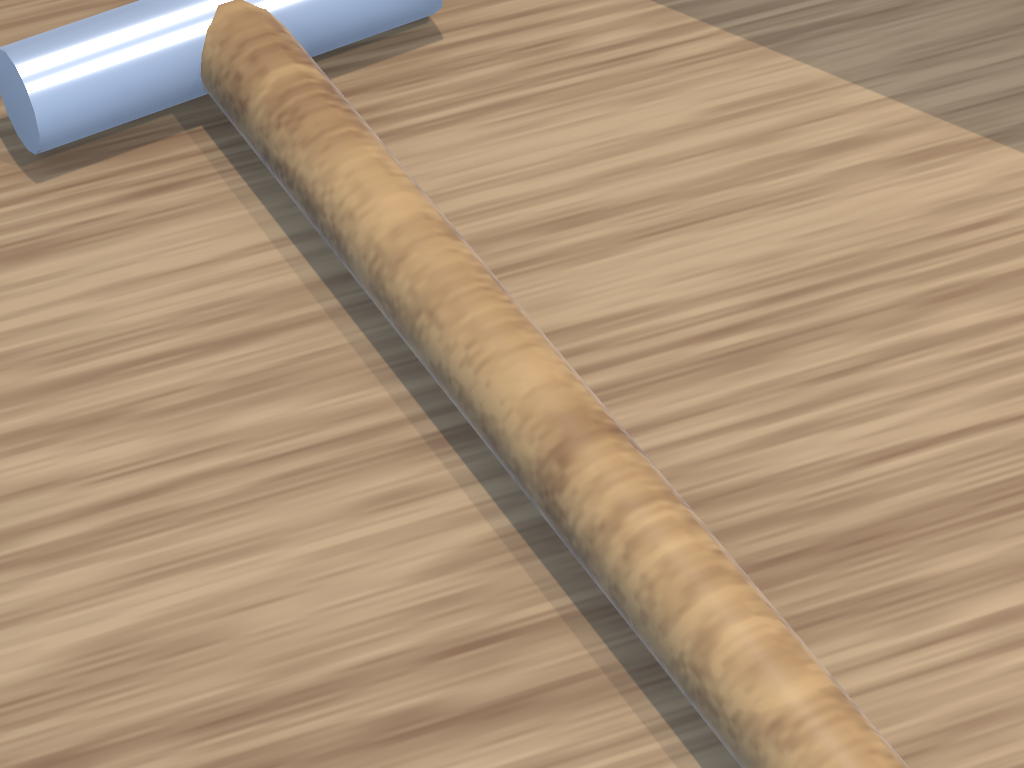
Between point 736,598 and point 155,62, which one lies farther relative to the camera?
point 155,62

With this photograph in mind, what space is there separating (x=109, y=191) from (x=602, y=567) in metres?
0.178

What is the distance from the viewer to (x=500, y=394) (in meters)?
0.628

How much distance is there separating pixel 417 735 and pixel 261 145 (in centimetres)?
17.0

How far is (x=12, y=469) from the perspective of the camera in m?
0.644

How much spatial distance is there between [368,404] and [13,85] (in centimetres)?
12.7

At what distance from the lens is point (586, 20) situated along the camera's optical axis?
75.5cm

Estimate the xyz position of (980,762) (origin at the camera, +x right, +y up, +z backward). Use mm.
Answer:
(93, -75, -586)

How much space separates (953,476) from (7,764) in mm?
211

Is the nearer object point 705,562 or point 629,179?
point 705,562

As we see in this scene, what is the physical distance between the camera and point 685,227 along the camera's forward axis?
2.293 feet

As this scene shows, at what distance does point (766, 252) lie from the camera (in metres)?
0.693

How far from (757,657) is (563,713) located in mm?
46

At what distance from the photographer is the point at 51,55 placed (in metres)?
0.704

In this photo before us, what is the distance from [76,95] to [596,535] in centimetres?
18.7

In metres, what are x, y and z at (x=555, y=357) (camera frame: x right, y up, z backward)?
(0.009, 0.006, -0.635)

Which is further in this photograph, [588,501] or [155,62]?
[155,62]

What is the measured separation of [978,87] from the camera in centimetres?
73.6

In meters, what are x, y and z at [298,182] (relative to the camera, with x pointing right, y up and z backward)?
(-0.049, 0.047, -0.685)

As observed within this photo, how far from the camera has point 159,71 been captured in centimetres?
71.2

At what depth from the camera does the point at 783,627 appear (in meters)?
0.581
